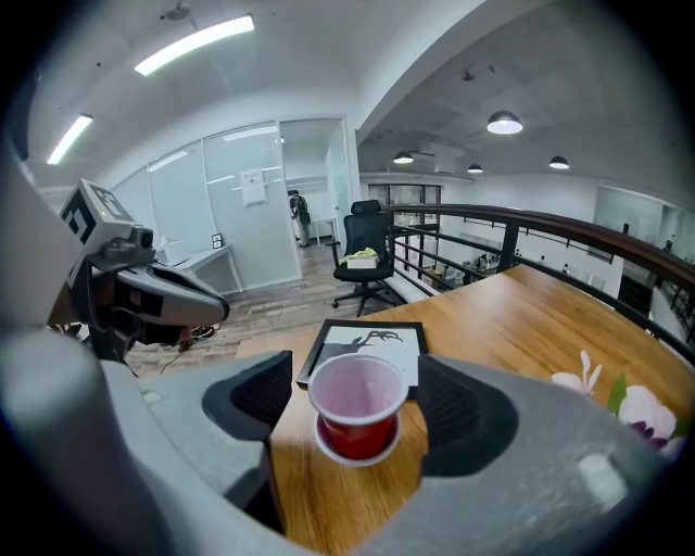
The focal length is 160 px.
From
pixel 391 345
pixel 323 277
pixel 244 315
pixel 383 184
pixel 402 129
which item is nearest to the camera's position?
pixel 391 345

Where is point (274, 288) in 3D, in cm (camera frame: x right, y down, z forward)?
(-117.2, 21.6, 240.6)

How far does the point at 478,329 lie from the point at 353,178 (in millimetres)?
2493

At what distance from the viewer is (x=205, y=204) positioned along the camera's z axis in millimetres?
1818

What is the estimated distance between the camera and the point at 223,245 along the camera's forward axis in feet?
6.831

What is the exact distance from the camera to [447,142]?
162.61 inches

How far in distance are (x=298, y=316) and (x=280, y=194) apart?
169.1cm

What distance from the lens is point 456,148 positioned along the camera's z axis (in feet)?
13.806

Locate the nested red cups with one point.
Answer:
[357, 411]

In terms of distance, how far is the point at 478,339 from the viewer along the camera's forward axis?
0.834 feet

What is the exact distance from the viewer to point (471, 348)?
24.1 cm

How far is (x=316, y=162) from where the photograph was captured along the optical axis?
161.65 inches

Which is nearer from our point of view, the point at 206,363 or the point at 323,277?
the point at 206,363

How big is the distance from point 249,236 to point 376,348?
8.297 feet

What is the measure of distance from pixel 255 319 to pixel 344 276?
117.4 cm

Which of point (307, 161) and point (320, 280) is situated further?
point (307, 161)

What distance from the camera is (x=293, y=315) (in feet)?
5.713

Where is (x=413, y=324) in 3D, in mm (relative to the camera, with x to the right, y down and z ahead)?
(127, 100, 311)
